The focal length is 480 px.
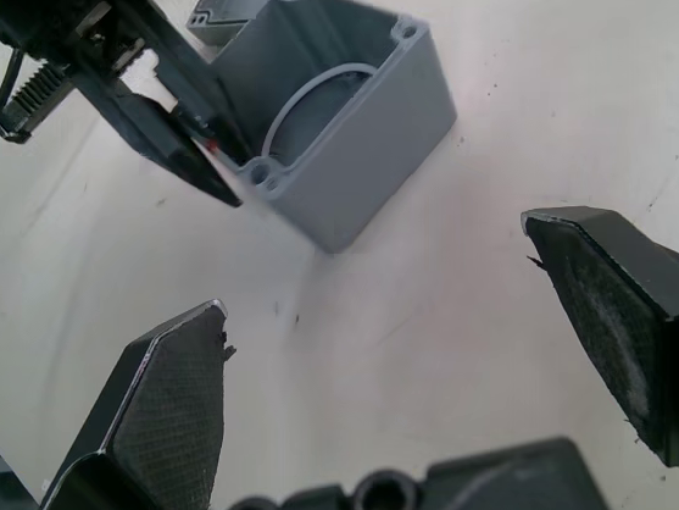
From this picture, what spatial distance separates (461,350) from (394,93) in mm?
84

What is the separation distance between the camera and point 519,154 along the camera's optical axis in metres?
0.166

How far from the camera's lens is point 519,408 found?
0.133 meters

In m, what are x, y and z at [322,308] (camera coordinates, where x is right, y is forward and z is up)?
(-0.006, 0.167, -0.019)

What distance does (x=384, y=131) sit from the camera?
0.525 ft

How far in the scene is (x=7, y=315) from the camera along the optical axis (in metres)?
0.256

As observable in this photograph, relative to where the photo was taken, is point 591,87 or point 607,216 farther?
point 591,87

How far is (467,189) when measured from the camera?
16.9cm

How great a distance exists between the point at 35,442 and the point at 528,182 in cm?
22.9

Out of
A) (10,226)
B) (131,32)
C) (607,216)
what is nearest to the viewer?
(607,216)

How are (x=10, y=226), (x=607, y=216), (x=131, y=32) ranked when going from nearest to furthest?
1. (x=607, y=216)
2. (x=131, y=32)
3. (x=10, y=226)

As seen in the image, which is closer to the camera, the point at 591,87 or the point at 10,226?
the point at 591,87

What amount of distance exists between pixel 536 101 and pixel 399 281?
83 millimetres

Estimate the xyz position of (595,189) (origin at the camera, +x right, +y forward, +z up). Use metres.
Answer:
(0.081, 0.151, 0.021)

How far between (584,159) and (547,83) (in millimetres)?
36

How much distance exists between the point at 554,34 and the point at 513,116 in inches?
1.61

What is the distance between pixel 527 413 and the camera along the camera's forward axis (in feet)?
0.431

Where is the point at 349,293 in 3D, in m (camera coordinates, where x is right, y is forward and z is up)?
(0.003, 0.167, -0.013)

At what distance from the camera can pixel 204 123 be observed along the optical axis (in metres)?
0.159

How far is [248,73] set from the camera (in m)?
0.194

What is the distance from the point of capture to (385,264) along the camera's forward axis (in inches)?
6.58

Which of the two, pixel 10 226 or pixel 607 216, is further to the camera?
pixel 10 226

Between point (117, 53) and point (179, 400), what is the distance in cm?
12.8
